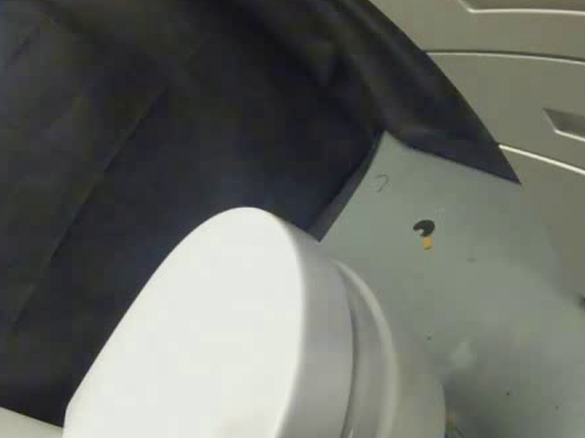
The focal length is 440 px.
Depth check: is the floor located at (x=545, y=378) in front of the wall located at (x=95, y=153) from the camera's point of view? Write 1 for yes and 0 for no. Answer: 1
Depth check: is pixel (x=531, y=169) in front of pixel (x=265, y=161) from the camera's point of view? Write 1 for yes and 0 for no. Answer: 1
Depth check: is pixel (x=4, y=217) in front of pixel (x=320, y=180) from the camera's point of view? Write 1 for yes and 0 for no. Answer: 1
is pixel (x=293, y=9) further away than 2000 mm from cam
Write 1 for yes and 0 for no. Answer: 0
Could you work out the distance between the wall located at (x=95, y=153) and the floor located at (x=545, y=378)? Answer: around 1029 mm
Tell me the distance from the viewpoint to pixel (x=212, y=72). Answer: around 1051 mm
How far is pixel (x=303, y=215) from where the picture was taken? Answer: around 1205 mm
